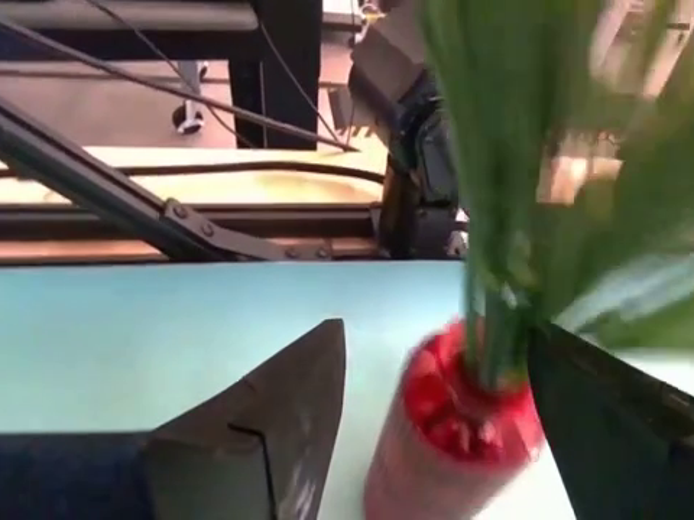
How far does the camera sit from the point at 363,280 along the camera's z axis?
1.067 feet

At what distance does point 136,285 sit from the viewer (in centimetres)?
31.9

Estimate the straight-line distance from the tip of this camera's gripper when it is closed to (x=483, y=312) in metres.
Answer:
0.019

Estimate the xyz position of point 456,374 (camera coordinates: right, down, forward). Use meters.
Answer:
(0.033, 0.035, 0.140)

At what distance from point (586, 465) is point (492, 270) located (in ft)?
0.156

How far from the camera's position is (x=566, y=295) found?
4.09 inches

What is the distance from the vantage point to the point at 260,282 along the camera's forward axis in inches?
12.73

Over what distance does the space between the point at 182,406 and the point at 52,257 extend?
142 mm

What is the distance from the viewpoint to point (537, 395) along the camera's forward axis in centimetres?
9.6

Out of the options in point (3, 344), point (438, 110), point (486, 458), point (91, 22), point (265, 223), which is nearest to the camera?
point (486, 458)

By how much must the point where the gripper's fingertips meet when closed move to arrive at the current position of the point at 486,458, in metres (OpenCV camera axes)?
(0.019, 0.040, 0.027)

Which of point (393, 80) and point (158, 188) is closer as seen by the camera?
point (393, 80)

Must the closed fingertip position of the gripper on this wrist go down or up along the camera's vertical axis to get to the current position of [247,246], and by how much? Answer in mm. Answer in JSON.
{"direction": "up", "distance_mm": 28}

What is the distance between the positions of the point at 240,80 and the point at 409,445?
561mm

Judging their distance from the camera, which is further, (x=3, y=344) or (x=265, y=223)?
(x=265, y=223)

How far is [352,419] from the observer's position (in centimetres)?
25.9

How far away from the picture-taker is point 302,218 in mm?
355

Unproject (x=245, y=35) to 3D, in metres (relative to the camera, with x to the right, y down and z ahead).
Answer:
(-0.115, -0.257, 0.548)

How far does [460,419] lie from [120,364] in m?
0.217

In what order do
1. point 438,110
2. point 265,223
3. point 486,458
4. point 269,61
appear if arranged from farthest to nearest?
point 269,61, point 265,223, point 438,110, point 486,458

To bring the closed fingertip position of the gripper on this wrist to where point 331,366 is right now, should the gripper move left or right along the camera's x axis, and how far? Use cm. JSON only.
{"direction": "left", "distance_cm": 2.5}

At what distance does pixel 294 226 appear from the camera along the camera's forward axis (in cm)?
35.4

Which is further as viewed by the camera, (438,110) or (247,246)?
(247,246)

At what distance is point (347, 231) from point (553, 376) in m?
0.279

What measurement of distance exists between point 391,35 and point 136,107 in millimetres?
2001

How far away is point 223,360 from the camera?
0.932 feet

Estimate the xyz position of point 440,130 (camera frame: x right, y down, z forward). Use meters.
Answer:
(0.051, -0.070, 0.249)
